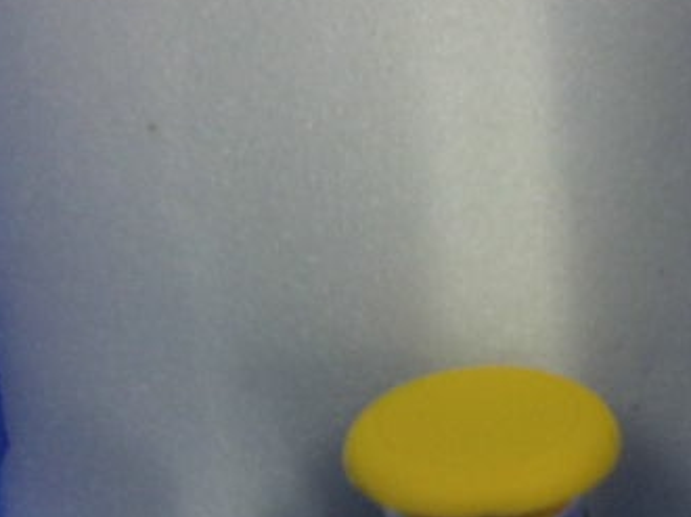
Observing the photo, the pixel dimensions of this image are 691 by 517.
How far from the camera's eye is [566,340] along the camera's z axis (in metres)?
0.16

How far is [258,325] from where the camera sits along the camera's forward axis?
0.525 feet

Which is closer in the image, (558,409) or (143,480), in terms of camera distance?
(558,409)

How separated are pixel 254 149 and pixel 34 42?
36mm

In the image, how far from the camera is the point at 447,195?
0.15 meters

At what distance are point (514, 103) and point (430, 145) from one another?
0.01 m

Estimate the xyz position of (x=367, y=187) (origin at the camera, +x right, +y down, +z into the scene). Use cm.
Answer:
(0.4, -1.1, 15.4)

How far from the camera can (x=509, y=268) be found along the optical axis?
0.15 metres

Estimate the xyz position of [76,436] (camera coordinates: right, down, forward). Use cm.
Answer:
(-4.4, 3.0, 16.6)

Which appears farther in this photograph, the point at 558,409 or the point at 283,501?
the point at 283,501

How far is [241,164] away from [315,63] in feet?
0.06

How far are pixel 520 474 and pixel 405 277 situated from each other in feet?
0.13

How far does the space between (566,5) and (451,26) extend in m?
0.02

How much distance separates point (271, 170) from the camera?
0.508 ft

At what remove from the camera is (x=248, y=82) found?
0.501ft

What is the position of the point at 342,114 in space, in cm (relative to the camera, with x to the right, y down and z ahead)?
(0.0, -2.2, 15.2)

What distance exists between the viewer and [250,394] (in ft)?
0.53

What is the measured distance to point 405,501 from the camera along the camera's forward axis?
13.2 centimetres

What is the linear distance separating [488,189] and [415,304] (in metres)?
0.02

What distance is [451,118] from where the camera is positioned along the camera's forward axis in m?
0.15
